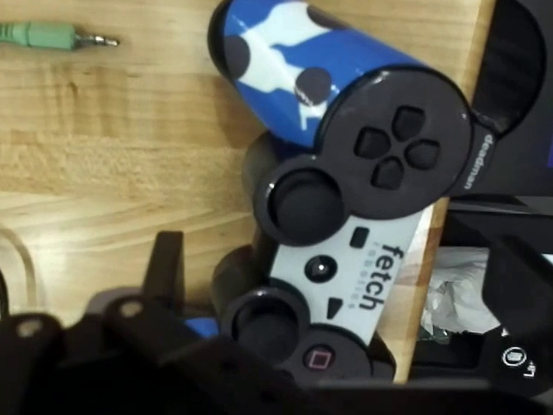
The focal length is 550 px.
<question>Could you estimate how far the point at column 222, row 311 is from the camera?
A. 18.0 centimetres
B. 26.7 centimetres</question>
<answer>A. 18.0 centimetres</answer>
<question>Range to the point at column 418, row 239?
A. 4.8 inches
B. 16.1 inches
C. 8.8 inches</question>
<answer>C. 8.8 inches</answer>
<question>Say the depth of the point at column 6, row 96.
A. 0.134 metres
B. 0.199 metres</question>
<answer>B. 0.199 metres</answer>
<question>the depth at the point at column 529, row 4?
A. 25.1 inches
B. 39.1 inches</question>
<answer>A. 25.1 inches</answer>
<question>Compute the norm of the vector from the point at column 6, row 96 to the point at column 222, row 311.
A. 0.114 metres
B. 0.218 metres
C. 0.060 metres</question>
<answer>A. 0.114 metres</answer>
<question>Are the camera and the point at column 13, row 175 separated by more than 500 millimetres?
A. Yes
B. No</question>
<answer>B. No</answer>
